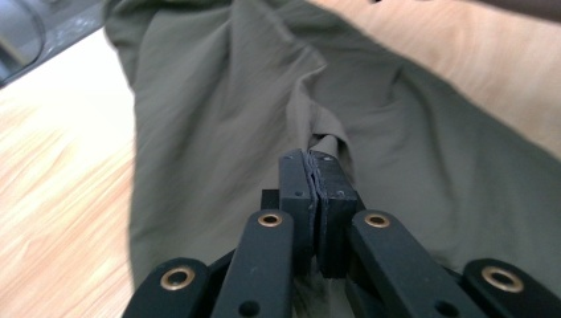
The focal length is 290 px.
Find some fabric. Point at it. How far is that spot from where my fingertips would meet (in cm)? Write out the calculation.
Where the fingertips would meet: at (305, 178), depth: about 11.4 cm
Fabric: at (259, 80), depth: about 28.5 cm
Ahead = object depth - fingertip depth = 28.5 - 11.4 = 17.1 cm
Right of the fingertips: about -3.0 cm
Down from the fingertips: about -8.6 cm
Total distance = sqrt(ahead^2 + right^2 + down^2) = sqrt(17.1^2 + (-3.0)^2 + (-8.6)^2) = 19.4 cm
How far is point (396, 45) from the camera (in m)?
0.336
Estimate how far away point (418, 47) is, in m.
0.334
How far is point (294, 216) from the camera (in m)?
0.082
